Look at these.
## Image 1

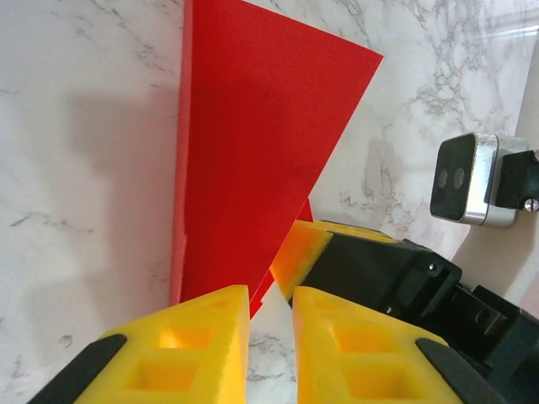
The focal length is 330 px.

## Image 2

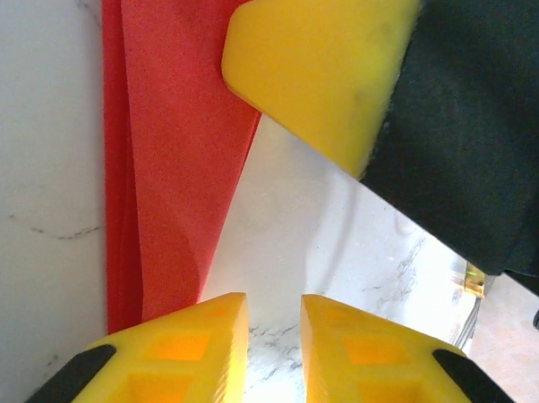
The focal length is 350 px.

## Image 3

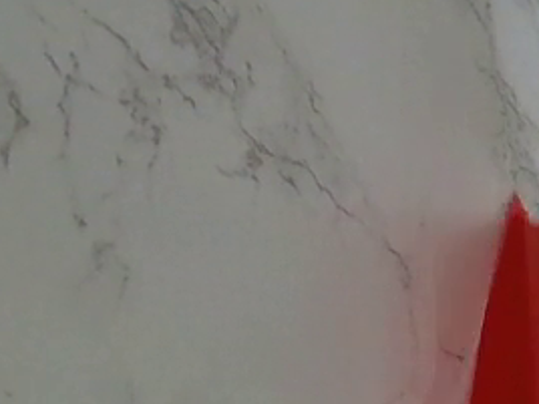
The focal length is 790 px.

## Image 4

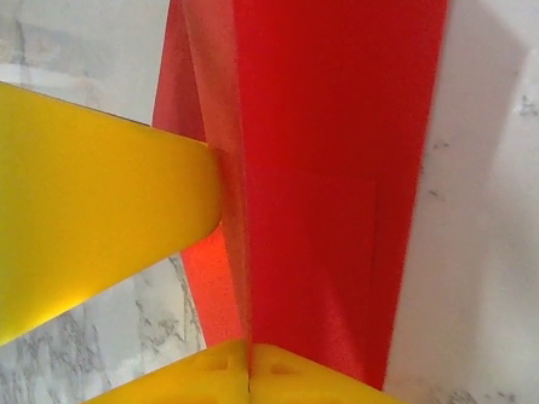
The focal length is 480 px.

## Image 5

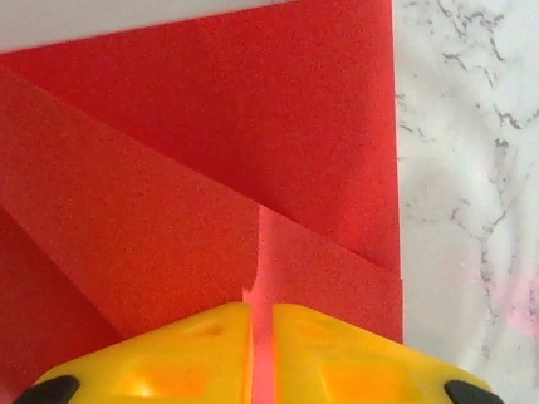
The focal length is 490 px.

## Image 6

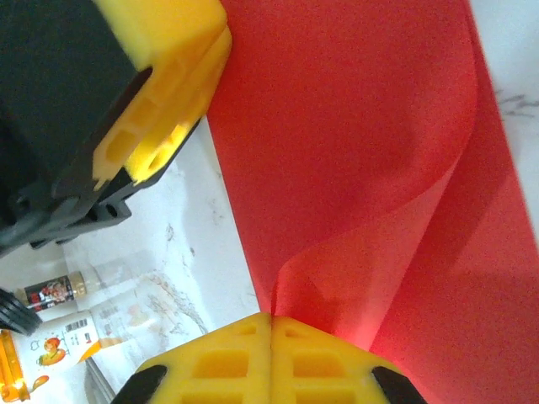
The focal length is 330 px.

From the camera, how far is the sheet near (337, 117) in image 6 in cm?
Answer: 8.9 centimeters
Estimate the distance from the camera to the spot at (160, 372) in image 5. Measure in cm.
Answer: 7.1 centimeters
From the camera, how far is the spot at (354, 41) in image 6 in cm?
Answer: 8.0 centimeters
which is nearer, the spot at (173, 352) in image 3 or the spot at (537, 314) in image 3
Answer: The spot at (173, 352) in image 3
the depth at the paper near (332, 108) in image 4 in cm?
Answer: 9.4 centimeters
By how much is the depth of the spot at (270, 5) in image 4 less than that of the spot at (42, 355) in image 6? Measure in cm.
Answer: 32.7 centimeters
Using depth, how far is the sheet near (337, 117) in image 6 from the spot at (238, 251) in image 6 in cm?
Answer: 7.8 centimeters
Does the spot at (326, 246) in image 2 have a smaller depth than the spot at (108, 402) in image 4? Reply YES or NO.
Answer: NO
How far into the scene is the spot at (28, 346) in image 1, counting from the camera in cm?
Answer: 11.3 centimeters
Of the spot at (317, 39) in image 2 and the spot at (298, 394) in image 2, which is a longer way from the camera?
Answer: The spot at (298, 394) in image 2
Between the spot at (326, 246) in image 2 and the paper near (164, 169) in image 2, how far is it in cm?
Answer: 8.4 centimeters
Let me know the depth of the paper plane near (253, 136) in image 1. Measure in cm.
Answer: 11.7 centimeters
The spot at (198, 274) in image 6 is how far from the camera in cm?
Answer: 17.9 centimeters
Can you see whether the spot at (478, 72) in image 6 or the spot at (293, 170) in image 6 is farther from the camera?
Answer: The spot at (293, 170) in image 6
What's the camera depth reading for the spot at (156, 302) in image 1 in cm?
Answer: 14.3 centimeters
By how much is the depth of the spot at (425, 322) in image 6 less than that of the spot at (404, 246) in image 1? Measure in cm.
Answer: 6.1 centimeters
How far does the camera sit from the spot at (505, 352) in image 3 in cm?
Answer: 24.3 centimeters
